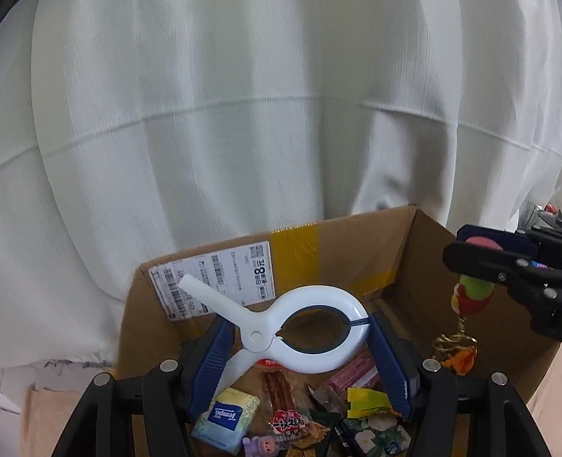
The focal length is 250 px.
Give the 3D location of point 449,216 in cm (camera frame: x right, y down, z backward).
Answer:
(24.0, -2.2, -29.9)

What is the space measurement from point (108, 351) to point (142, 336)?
7.60 inches

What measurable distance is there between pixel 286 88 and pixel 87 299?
30.5 cm

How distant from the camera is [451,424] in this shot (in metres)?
0.037

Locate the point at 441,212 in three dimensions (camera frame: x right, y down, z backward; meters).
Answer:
(0.216, -0.025, -0.288)

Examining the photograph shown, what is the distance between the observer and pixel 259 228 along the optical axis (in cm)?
26.7

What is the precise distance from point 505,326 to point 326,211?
0.807ft

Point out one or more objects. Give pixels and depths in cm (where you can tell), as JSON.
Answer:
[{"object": "open cardboard box", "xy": [426, 258]}, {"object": "white curtain", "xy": [255, 107], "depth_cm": 18.9}, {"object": "large white plastic clamp", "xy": [296, 331]}, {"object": "tissue pack", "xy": [226, 417], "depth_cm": 17.8}]

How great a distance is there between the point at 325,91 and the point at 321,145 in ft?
0.183

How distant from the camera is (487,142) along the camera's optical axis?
221 millimetres

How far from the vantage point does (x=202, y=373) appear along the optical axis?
6.9 centimetres

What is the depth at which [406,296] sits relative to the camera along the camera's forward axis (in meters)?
0.324

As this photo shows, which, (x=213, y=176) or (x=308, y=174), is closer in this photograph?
(x=213, y=176)

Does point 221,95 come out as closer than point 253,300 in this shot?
Yes

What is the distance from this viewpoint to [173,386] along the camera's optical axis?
0.204 ft

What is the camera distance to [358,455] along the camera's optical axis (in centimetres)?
11.8

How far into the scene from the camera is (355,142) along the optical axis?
215 millimetres

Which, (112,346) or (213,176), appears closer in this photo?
(213,176)
